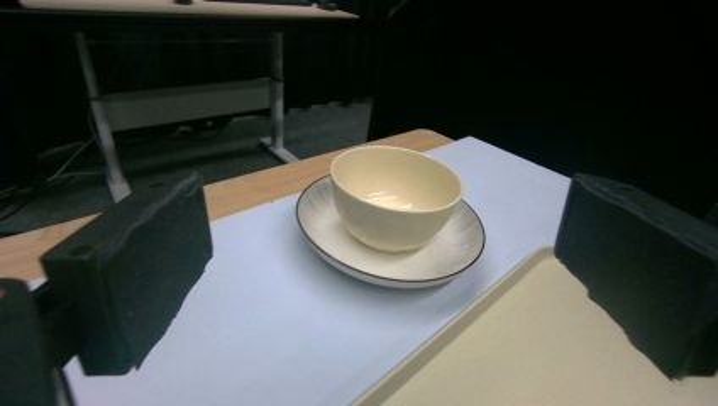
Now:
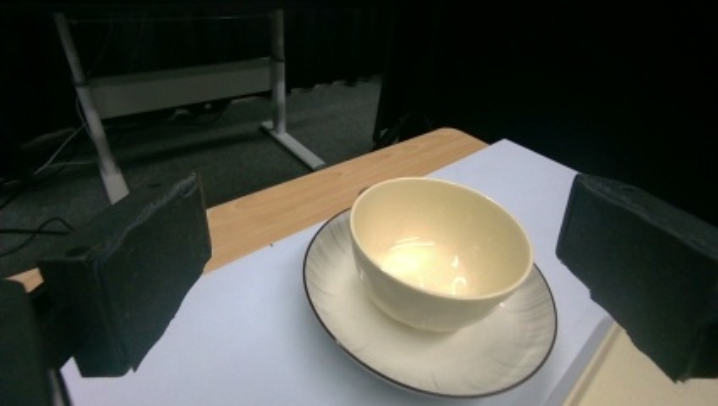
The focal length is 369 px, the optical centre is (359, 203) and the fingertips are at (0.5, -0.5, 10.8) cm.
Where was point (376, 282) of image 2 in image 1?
[351, 211]
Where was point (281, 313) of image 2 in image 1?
[279, 244]
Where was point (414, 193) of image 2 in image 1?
[381, 158]
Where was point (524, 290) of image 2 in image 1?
[458, 215]
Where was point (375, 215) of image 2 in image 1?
[351, 172]
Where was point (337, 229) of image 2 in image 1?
[323, 187]
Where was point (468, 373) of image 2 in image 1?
[422, 274]
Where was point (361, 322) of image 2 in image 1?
[341, 248]
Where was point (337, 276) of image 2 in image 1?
[322, 220]
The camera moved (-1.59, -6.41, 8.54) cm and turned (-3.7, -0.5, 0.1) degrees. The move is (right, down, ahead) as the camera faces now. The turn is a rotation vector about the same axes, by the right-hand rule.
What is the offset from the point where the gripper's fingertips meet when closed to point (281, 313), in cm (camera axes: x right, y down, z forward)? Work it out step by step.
In image 1: (279, 244)
Lens distortion: small
Without the rotation = (279, 244) rotated by (3.7, 0.5, -0.1) degrees = (283, 220)
Parallax in y = 220 − 313 = -93 px
Pixels from centre = 220 − 203 = 17 px
Depth = (focal length × move down − pixels from centre × move ahead) / parallax = (369 × (-6.41) − 17 × 8.54) / (-93) = (-2365.29 − 145.18) / (-93) = -2510.47 / (-93) = 27.0 cm
Right of the camera = (x − centre x) × depth / focal length = (281 − 359) × 27.0 / 369 = -5.7 cm
Down from the camera = (y − centre y) × depth / focal length = (313 − 203) × 27.0 / 369 = 8.0 cm
Offset = (right, down, depth) − fingertips = (-5.7, 8.0, 27.0) − (0.5, -0.5, 10.8) = (-6.2, 8.5, 16.2) cm
Would closing now pinch that exact spot? no
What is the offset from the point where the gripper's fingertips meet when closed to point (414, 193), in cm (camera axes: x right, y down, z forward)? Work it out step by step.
In image 1: (381, 158)
Lens distortion: small
Without the rotation = (381, 158) rotated by (3.7, 0.5, -0.1) degrees = (384, 134)
Parallax in y = 134 − 193 = -59 px
Pixels from centre = 134 − 203 = -69 px
Depth = (focal length × move down − pixels from centre × move ahead) / parallax = (369 × (-6.41) − (-69) × 8.54) / (-59) = (-2365.29 − (-589.26)) / (-59) = -1776.03 / (-59) = 30.1 cm
Right of the camera = (x − centre x) × depth / focal length = (414 − 359) × 30.1 / 369 = 4.5 cm
Down from the camera = (y − centre y) × depth / focal length = (193 − 203) × 30.1 / 369 = -0.8 cm
Offset = (right, down, depth) − fingertips = (4.5, -0.8, 30.1) − (0.5, -0.5, 10.8) = (4.0, -0.3, 19.3) cm
Would closing now pinch that exact spot? no
